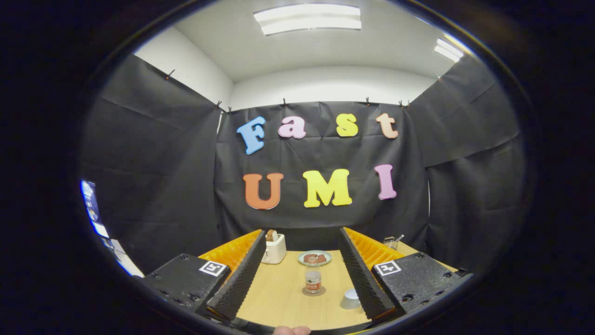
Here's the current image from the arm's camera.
Kindly provide the distance between point (x=271, y=135) and the white toaster seen at (x=274, y=250).
A) 38 inches
B) 21 inches
A) 38 inches
Which object has the greater depth, the white toaster seen at (x=274, y=250) or point (x=208, y=139)?
A) the white toaster seen at (x=274, y=250)
B) point (x=208, y=139)
B) point (x=208, y=139)
how far away is point (x=208, y=139) from point (x=374, y=194)
A) 90 inches
B) 55 inches
C) 33 inches
D) 20 inches
B) 55 inches
For point (x=255, y=115) and point (x=199, y=134), whose distance to the camera is larger?
A) point (x=199, y=134)
B) point (x=255, y=115)
B) point (x=255, y=115)
What's the spatial distance between point (x=191, y=208) and point (x=255, y=115)?
A) 88 inches
B) 41 inches
C) 9 inches
D) 19 inches
B) 41 inches
what is distance of point (x=283, y=206) to the camera
A) 40 inches
B) 20 inches
A) 40 inches
